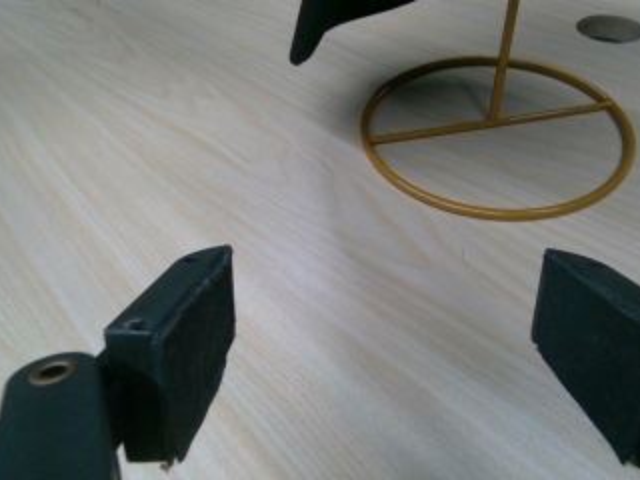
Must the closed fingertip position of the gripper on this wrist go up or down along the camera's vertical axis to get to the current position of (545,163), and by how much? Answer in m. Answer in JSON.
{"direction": "up", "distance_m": 0.050}

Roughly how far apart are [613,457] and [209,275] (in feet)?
0.492

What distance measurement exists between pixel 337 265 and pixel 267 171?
84 millimetres

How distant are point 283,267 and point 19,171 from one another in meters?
0.199

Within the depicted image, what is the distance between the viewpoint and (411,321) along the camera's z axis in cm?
18.5

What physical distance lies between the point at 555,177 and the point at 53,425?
246 mm

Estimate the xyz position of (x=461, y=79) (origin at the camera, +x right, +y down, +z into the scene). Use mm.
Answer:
(100, -114, 302)

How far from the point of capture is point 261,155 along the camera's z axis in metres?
0.271

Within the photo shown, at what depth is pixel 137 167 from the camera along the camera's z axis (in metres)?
0.276

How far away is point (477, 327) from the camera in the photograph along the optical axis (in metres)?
0.180

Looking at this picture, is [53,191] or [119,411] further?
[53,191]

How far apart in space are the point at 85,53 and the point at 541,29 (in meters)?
0.389

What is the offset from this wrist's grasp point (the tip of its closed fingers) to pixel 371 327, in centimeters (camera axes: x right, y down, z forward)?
(0.8, 3.1, 7.4)

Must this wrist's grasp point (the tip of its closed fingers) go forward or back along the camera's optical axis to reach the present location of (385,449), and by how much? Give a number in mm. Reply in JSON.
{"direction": "forward", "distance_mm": 42}

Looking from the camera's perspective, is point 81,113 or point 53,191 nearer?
point 53,191

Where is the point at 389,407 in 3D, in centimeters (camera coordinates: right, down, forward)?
(2.6, 6.3, 16.3)

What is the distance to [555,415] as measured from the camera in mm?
153

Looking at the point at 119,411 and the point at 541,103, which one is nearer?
the point at 119,411

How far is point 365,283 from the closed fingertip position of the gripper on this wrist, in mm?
90

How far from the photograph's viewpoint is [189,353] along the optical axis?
7.3 cm

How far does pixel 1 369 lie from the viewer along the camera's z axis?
0.194 meters

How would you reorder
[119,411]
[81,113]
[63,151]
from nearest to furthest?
[119,411] < [63,151] < [81,113]

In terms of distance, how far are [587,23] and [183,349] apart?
408 mm

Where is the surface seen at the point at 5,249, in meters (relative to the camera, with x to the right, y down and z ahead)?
(-0.170, 0.005, 0.242)

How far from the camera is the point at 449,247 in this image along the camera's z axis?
20.9cm

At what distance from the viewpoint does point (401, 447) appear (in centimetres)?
15.4

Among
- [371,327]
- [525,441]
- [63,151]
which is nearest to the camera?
[525,441]
